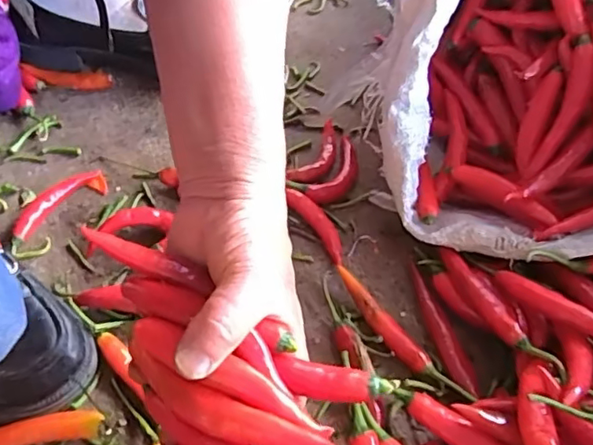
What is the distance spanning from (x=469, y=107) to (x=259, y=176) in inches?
10.95

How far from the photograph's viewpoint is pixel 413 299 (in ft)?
1.47

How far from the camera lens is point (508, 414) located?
0.36m

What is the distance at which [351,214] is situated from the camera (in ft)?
1.62

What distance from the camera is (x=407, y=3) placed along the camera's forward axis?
0.46 m

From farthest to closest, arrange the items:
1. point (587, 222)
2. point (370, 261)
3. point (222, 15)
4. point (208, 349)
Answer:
1. point (370, 261)
2. point (587, 222)
3. point (222, 15)
4. point (208, 349)

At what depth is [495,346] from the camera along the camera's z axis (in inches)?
16.66

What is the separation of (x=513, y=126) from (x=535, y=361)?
20.2 cm

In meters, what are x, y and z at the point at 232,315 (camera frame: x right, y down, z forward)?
(-0.028, 0.041, 0.256)

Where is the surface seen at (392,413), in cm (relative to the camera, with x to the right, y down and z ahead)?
(6.5, 13.0, 39.2)

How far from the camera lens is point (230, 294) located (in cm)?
25.7

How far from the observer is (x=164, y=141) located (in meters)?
0.53

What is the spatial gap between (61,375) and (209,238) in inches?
6.18

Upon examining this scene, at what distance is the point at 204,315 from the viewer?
0.26 m

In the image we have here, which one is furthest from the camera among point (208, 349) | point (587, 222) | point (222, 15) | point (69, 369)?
point (587, 222)

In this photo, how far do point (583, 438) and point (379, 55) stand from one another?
1.011 ft

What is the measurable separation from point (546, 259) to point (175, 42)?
11.72 inches

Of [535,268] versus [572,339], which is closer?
[572,339]

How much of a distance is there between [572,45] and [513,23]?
0.05 m

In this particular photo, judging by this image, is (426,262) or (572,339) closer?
(572,339)

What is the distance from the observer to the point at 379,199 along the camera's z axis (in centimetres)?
50.1

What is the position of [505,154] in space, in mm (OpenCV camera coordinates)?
(174, -57, 482)

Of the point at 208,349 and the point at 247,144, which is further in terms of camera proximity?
the point at 247,144
